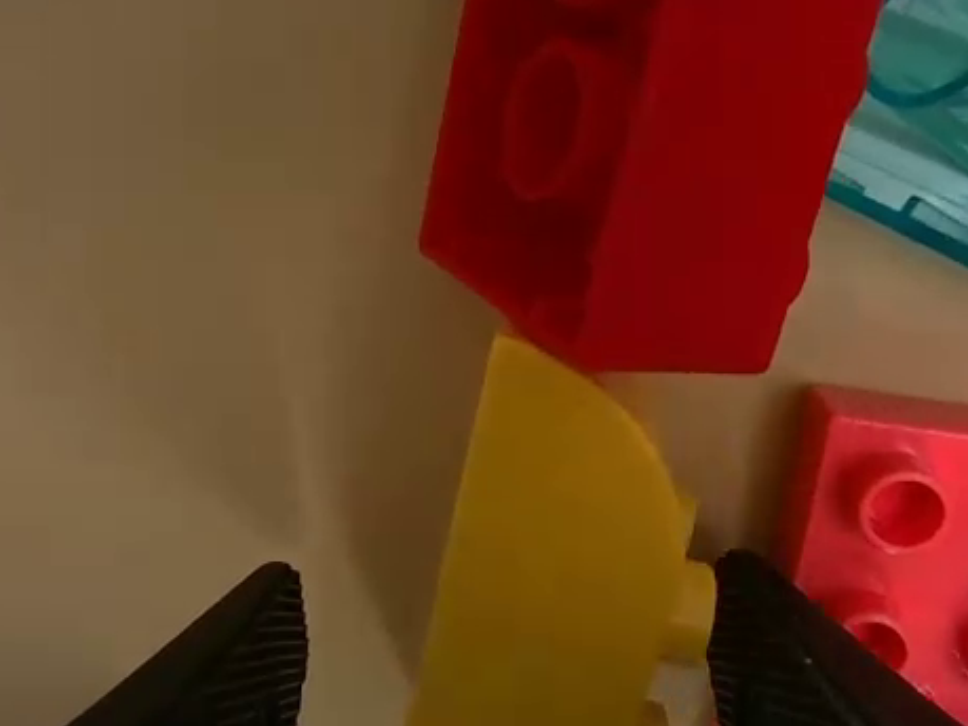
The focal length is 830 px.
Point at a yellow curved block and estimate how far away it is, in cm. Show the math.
Pixel: (568, 532)
Opposite edges: (444, 567), (670, 618)
Apparent span = sqrt((670 - 444)^2 + (618 - 567)^2) = 232 px
Actual span: about 2.2 cm
Depth = focal length * actual span / apparent span = 830 * 2.2 / 232 = 7.9 cm
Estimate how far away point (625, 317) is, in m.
0.061
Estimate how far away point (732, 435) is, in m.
0.096
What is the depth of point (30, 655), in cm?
11.8
